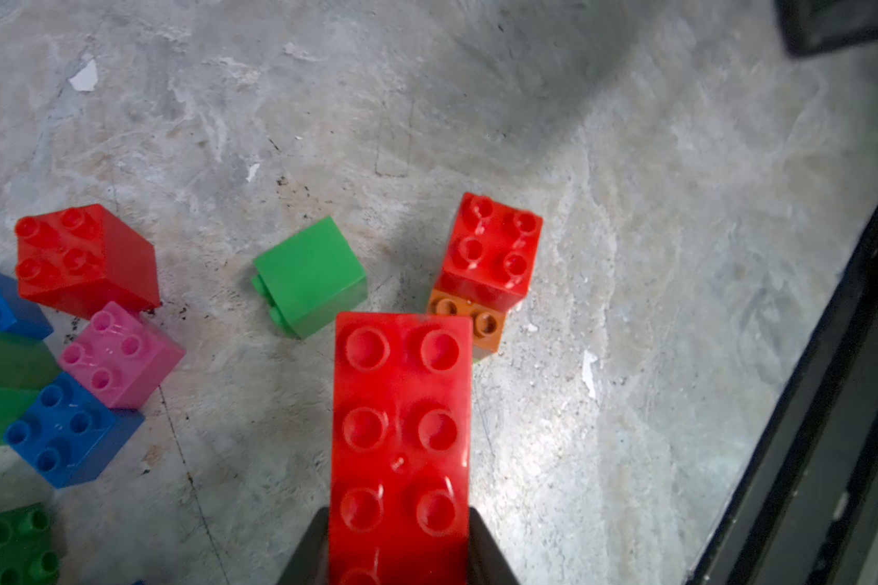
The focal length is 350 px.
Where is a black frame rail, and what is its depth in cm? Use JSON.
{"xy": [791, 459], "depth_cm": 17.3}
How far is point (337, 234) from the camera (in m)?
0.15
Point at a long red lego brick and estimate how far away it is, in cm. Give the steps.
Position in the image: (399, 432)
Opposite edges: (331, 462), (469, 465)
Size in the image = sqrt((469 - 331)**2 + (465 - 462)**2) = 138 px
Physical size ~ 3.2 cm
Depth = focal length * physical size / size in the image = 350 * 3.2 / 138 = 8.1 cm
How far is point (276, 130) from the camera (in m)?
0.20
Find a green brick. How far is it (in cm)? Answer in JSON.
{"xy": [311, 276], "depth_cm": 14.6}
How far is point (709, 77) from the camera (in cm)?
22.7
